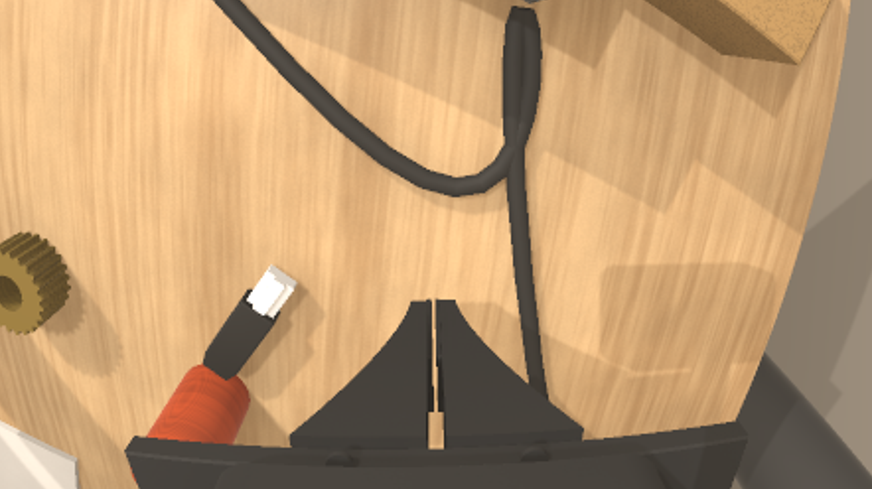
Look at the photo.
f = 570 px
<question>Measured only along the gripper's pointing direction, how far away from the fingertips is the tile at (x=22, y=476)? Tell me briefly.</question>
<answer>Roughly 1.5 in ahead of the tips.</answer>
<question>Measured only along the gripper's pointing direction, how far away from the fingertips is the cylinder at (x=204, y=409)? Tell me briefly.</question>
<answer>Roughly 0.4 in ahead of the tips.</answer>
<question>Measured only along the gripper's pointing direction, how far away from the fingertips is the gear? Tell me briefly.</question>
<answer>Roughly 0.7 in ahead of the tips.</answer>
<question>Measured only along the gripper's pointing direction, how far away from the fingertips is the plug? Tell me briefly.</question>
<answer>Roughly 1.0 in ahead of the tips.</answer>
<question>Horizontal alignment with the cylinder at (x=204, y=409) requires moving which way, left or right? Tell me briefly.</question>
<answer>Looks like left.</answer>
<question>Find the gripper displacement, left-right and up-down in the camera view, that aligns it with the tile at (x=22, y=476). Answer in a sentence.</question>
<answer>It needs 9.0 in to the left and 5.2 in down.</answer>
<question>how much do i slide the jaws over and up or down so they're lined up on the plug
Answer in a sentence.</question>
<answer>Shift 2.6 in to the left and 0.6 in down.</answer>
